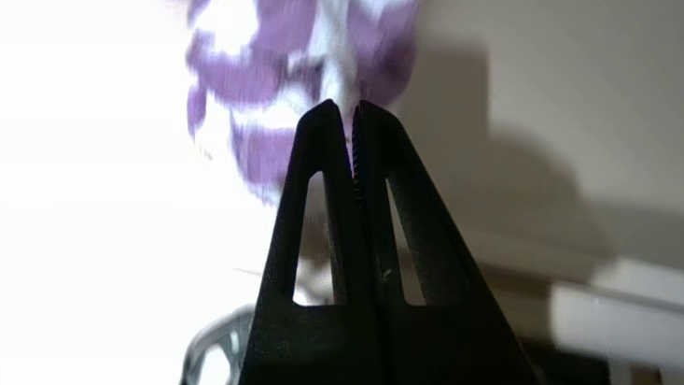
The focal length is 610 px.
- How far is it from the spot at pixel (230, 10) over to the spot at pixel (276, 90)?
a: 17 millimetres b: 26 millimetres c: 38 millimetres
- c
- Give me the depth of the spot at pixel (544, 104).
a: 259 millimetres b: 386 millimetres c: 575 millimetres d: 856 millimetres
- b
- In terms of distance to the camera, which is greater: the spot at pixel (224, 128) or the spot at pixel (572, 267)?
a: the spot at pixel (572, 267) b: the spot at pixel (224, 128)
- a
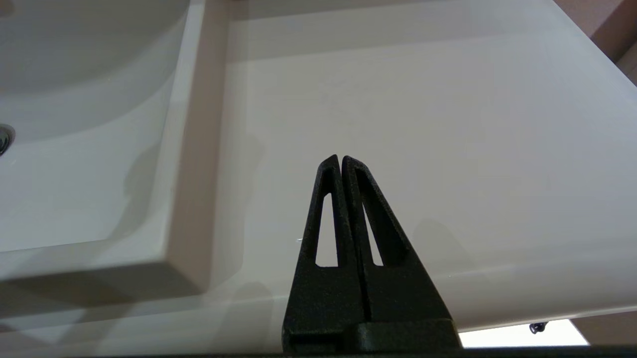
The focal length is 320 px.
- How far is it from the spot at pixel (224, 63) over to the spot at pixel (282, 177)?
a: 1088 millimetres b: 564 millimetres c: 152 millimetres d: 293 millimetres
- c
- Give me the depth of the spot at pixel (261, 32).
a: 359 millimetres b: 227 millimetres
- a
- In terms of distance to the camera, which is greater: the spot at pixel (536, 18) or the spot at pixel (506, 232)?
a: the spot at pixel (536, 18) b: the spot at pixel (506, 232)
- a
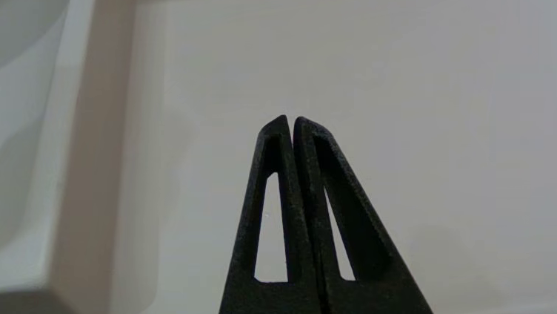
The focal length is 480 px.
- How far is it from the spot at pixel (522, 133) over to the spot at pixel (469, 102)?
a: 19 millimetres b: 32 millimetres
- b
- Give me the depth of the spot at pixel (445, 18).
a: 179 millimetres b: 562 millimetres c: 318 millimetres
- c
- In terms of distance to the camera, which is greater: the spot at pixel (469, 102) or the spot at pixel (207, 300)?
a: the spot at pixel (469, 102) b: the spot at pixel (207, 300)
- a
